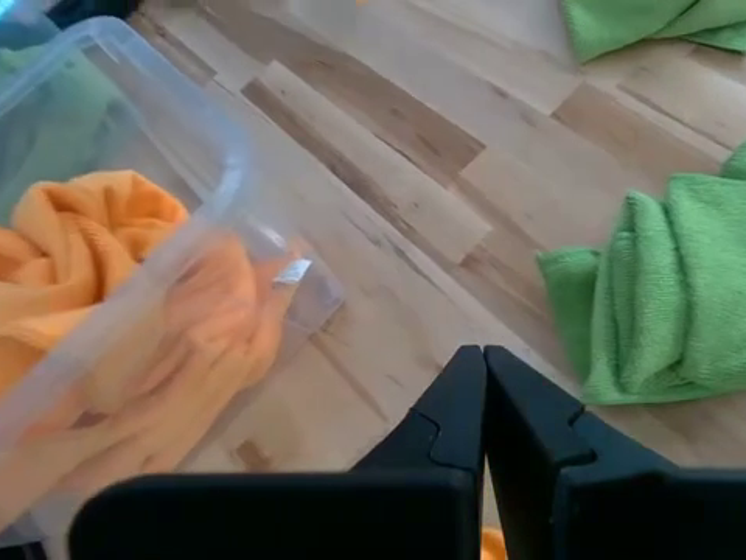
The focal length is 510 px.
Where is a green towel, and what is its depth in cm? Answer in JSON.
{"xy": [712, 304], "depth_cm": 23.1}
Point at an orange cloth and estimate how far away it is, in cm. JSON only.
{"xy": [31, 274], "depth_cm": 25.7}
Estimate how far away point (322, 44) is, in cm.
45.1
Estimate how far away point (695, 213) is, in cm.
26.0
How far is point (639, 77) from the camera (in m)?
0.352
